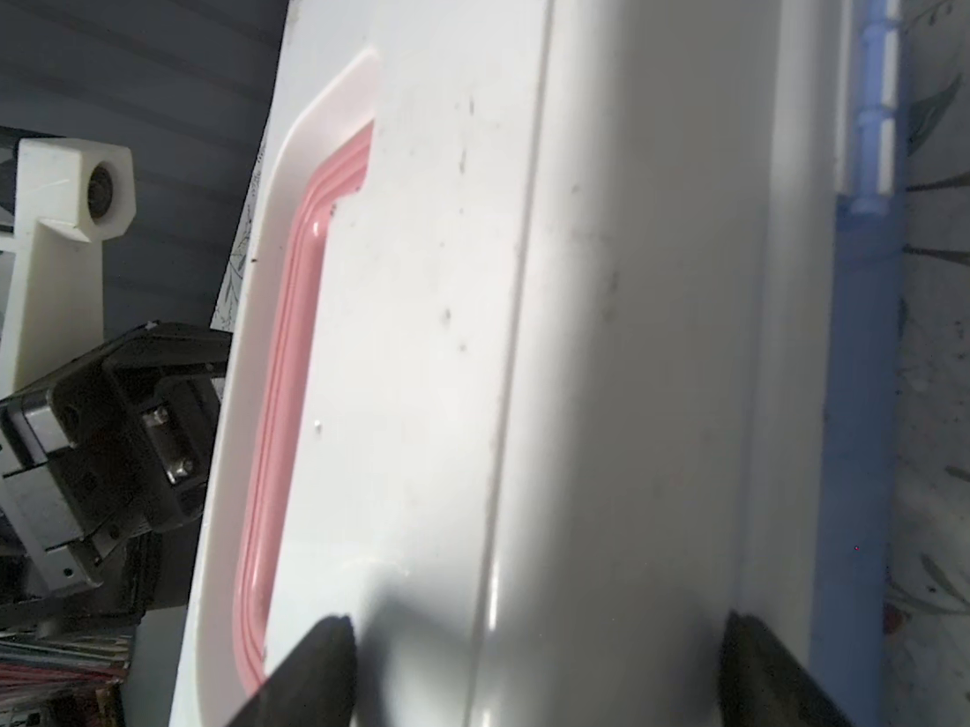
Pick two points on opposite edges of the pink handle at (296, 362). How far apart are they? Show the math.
Physical size ≈ 12.7 cm
Opposite edges: (236, 661), (339, 150)
Size in pixels = √((339 - 236)² + (661 - 150)²) = 521 px
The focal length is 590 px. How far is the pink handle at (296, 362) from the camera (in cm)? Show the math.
Distance = focal length × physical size / size in pixels = 590 × 12.7 / 521 = 14.4 cm
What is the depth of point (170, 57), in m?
0.593
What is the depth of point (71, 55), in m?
0.548
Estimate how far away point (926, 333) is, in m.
0.155
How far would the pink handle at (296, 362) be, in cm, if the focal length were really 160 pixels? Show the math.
Distance = focal length × physical size / size in pixels = 160 × 12.7 / 521 = 3.9 cm
